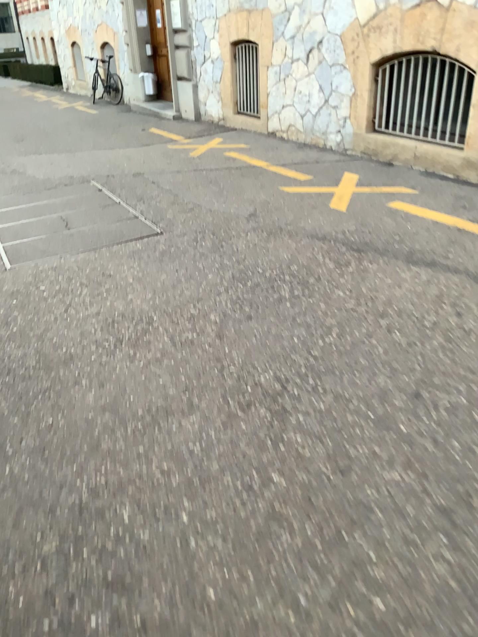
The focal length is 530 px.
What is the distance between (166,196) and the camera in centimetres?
498

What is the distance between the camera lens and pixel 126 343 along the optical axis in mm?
2635

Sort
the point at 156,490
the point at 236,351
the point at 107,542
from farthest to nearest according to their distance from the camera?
the point at 236,351, the point at 156,490, the point at 107,542

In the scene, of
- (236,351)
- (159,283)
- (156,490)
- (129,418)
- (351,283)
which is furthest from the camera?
(159,283)

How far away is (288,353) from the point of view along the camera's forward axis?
2.43m

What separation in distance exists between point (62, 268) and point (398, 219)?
2462mm

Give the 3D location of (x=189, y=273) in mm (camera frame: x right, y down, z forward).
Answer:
(-308, -239, 3330)

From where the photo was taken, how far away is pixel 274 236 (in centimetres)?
380

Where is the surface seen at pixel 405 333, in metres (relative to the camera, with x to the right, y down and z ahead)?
(0.79, 0.10, 2.49)

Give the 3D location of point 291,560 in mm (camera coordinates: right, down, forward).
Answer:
(151, 702, 1488)

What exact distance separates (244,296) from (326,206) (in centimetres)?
171

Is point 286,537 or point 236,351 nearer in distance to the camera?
point 286,537

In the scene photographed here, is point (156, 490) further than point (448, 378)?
No

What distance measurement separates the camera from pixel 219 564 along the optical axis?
149cm

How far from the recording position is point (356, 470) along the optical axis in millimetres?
1771

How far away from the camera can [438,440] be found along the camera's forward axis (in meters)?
1.86

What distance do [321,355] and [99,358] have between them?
3.45 feet

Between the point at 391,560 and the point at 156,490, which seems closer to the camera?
the point at 391,560

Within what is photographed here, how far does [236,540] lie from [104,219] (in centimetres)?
353

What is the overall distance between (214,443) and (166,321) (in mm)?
998

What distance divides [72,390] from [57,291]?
1.15 metres

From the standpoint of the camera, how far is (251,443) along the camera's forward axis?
1931 millimetres

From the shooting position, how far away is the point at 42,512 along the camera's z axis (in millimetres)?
1728
